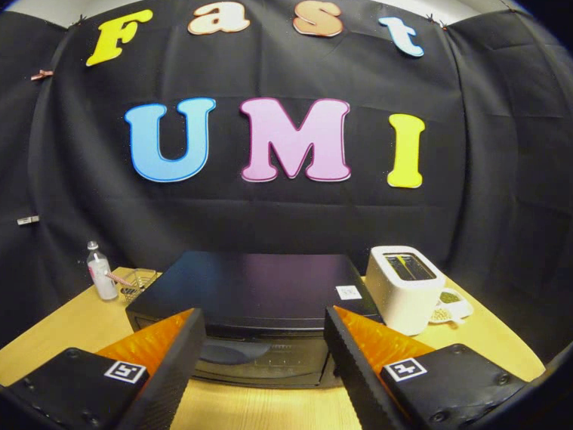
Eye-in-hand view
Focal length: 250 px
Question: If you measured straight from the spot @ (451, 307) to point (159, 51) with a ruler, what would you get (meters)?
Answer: Somewhere around 1.28 metres.

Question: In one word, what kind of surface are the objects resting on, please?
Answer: Table

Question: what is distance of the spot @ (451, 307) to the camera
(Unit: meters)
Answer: 0.46 metres.

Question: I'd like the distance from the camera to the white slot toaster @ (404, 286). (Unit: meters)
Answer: 0.38 metres from the camera.

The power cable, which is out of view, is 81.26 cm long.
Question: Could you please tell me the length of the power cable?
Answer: The power cable is 81.26 cm long.

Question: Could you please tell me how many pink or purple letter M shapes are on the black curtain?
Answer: Just one

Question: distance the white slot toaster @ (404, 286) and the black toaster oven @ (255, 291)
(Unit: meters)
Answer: I get 0.25 metres.

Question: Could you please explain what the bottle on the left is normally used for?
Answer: It is normally used for holding a liquid.

